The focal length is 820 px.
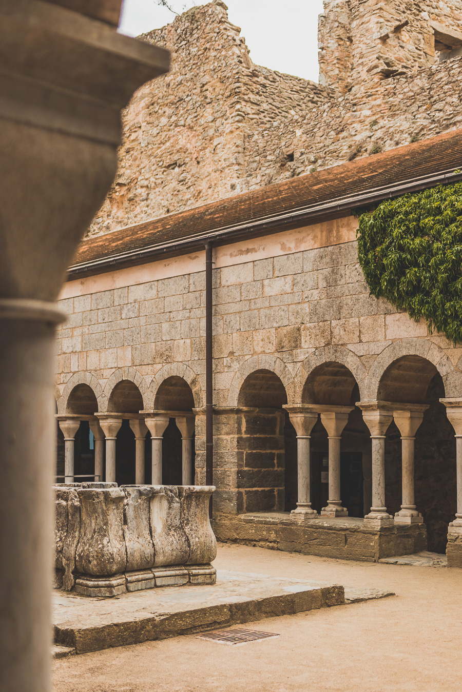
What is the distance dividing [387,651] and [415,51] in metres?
11.0

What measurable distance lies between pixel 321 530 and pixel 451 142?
4873 mm

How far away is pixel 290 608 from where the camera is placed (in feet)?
19.4

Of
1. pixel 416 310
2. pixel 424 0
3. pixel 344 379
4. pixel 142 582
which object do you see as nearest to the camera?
pixel 142 582

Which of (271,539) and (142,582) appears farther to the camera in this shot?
(271,539)

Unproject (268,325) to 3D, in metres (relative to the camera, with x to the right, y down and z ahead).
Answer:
(0.47, -0.25, 10.17)

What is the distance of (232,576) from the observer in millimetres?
6770

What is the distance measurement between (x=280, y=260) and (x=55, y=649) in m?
6.36

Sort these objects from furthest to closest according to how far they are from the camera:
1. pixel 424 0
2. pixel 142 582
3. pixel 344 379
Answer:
pixel 424 0 → pixel 344 379 → pixel 142 582

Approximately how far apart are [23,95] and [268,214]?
8745 millimetres

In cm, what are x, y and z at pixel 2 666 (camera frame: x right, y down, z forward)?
(-49, 68, 175)

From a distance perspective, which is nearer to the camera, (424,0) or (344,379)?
(344,379)

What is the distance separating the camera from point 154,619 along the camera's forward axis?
16.8ft

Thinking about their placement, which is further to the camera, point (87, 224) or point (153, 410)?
point (153, 410)

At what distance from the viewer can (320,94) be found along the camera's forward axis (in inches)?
602

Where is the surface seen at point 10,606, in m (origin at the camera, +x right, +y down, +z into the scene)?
(-0.48, 0.56, 1.77)

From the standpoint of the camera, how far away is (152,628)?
200 inches

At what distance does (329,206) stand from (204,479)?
3880mm

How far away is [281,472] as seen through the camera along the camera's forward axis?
35.7 feet

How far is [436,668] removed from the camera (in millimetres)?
4465

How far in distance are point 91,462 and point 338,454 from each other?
7.26 m

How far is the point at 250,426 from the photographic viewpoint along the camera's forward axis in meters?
10.5

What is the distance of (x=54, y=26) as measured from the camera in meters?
1.74
